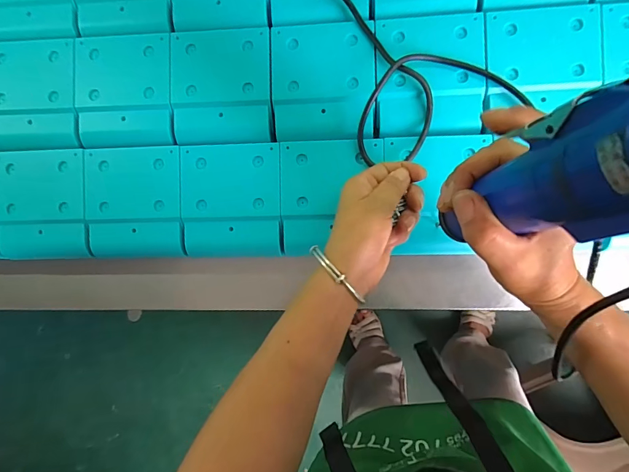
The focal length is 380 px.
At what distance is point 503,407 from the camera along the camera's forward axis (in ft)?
1.936

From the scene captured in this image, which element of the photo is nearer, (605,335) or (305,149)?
(605,335)

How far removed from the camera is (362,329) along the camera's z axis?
3.677ft

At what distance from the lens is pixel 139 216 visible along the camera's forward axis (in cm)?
38.8

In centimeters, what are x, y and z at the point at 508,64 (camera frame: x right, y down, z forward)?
(18.2, -16.1, 35.4)

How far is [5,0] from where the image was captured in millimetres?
402

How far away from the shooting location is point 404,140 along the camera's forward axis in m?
0.365

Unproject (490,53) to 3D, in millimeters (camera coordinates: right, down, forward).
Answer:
(166, -172, 355)

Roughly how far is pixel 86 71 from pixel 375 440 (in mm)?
631

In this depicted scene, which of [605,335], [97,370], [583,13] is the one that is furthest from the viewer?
[97,370]

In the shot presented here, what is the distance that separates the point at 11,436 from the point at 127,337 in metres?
0.520

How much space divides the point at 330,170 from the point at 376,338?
2.718ft

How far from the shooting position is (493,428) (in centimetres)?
53.4

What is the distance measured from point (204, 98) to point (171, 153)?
0.066 metres

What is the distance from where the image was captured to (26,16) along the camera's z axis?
399 mm

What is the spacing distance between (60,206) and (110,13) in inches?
8.17

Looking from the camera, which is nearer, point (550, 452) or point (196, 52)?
point (196, 52)

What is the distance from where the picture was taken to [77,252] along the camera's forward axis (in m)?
0.397

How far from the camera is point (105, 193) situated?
391 millimetres

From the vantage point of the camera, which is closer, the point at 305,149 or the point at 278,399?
the point at 278,399

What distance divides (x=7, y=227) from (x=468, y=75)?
1.626 ft

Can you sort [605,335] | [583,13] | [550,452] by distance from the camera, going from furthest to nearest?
[550,452] > [583,13] > [605,335]

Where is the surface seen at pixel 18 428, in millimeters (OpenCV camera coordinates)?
(-959, 624, 1219)
